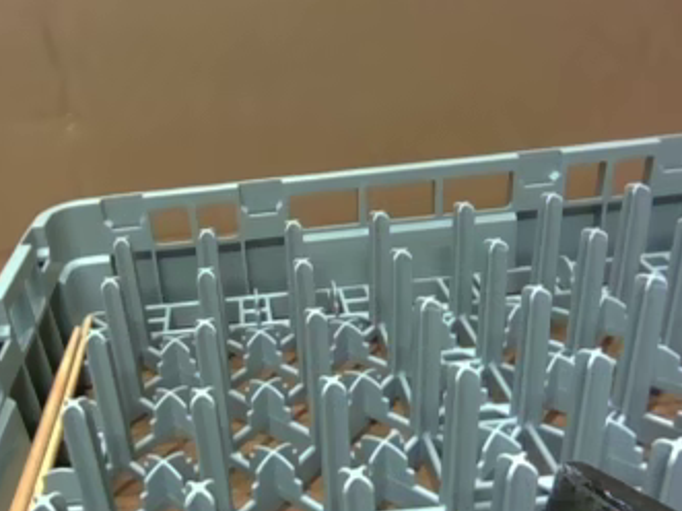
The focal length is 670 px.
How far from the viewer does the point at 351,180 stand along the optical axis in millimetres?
452

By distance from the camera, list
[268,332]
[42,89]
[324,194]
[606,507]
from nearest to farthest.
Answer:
[606,507] → [268,332] → [324,194] → [42,89]

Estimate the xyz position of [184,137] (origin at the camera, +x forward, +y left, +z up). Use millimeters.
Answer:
(578, 139, 105)

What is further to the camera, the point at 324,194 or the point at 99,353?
the point at 324,194

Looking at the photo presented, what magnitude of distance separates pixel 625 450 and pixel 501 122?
0.36 metres

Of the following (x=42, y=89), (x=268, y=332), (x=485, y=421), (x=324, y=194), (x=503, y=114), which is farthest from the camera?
(x=503, y=114)

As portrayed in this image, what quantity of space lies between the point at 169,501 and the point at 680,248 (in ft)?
1.00

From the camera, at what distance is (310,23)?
554mm

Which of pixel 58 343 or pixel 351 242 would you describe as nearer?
pixel 58 343

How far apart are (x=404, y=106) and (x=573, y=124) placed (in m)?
0.15

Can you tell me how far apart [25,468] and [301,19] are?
0.41 m

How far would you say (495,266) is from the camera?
0.40m

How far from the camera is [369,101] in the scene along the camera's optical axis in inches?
23.31

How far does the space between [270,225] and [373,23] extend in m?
0.21

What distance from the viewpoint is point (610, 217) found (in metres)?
0.50

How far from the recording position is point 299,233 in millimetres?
439

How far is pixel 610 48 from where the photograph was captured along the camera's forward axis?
60.7 centimetres

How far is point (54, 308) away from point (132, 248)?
0.07 metres

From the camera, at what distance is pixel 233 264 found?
468mm

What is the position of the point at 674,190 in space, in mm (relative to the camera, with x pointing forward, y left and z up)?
(496, -222, 44)

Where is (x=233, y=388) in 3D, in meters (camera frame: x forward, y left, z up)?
(0.395, 0.064, -0.079)

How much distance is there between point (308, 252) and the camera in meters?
0.47

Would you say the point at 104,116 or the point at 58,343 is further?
the point at 104,116
